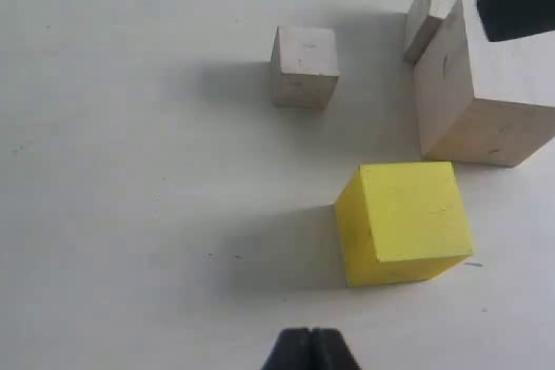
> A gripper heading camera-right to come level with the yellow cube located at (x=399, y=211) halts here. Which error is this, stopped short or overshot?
Stopped short
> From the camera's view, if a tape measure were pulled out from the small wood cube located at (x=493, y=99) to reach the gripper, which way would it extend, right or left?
Left
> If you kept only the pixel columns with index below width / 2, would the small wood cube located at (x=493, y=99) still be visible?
No
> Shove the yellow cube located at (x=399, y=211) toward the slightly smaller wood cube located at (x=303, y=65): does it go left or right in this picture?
Left
